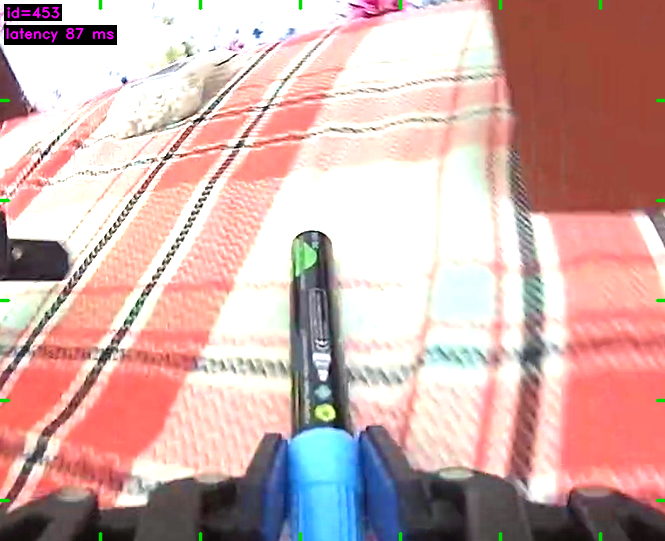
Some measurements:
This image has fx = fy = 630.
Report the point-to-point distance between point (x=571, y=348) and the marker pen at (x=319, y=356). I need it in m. roughly 0.07 m
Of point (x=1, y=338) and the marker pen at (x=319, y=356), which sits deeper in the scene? point (x=1, y=338)
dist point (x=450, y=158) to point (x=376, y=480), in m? roughly 0.18 m
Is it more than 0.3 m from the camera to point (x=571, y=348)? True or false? false
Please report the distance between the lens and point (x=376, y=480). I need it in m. roughly 0.11 m
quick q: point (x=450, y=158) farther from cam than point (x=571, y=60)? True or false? true
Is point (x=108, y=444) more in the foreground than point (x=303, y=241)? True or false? true
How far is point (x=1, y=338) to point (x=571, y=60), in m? roughly 0.25 m
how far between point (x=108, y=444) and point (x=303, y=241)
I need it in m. roughly 0.09 m
